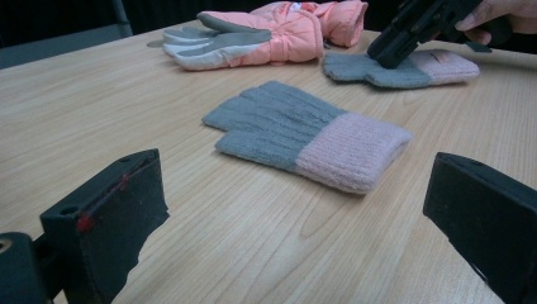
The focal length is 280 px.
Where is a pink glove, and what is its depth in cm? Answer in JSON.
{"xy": [251, 39], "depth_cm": 34.0}
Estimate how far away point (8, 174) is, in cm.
20.0
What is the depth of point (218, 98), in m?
0.289
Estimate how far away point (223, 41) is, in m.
0.343
